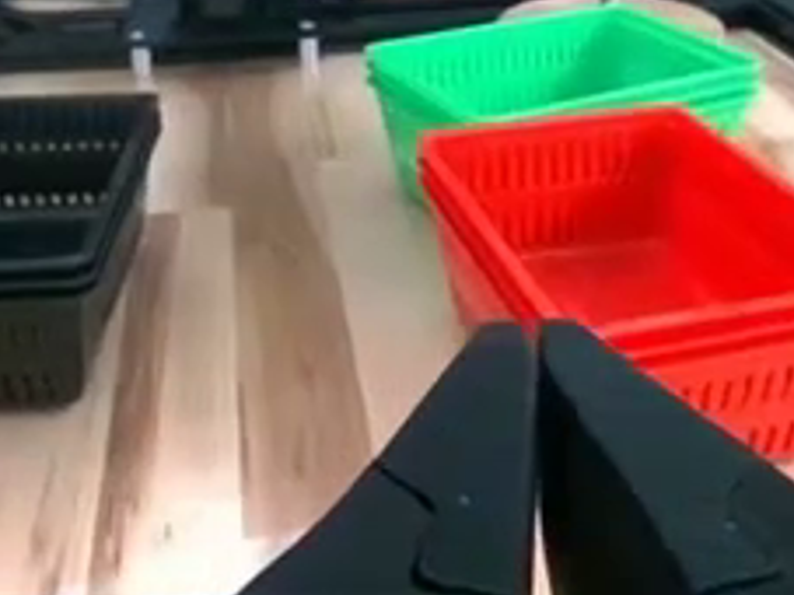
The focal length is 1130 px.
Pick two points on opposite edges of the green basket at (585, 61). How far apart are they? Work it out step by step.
Real size: about 16.6 cm
Edges: (386, 123), (738, 49)
Apparent size = sqrt((738 - 386)^2 + (123 - 49)^2) = 360 px
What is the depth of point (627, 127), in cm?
45.6
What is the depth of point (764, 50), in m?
0.74
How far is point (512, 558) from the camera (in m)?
0.06
